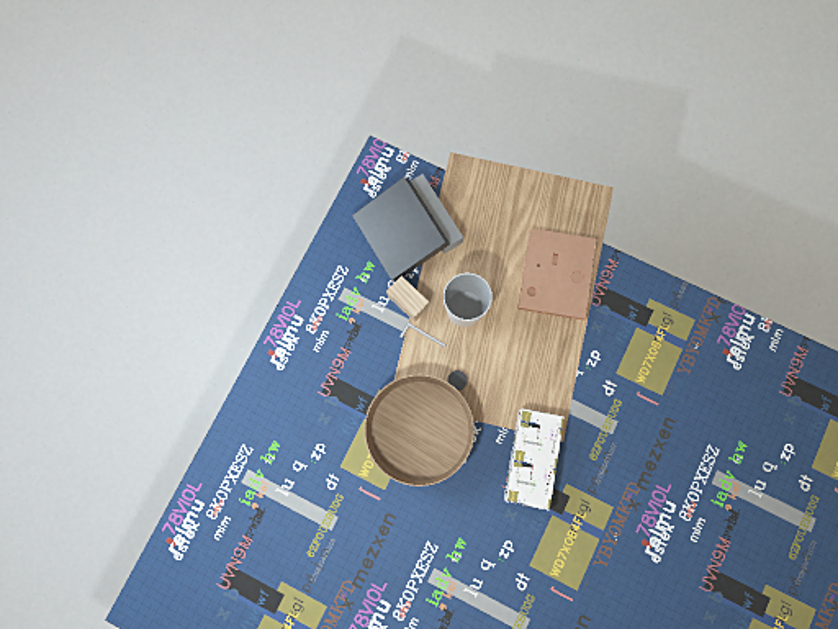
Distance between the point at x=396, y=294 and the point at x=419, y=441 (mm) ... 243 mm
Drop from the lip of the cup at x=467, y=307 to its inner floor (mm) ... 92 mm
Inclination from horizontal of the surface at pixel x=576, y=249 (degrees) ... 0°
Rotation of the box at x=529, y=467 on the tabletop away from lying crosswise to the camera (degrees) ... 79°
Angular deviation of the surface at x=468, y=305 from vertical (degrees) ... 89°
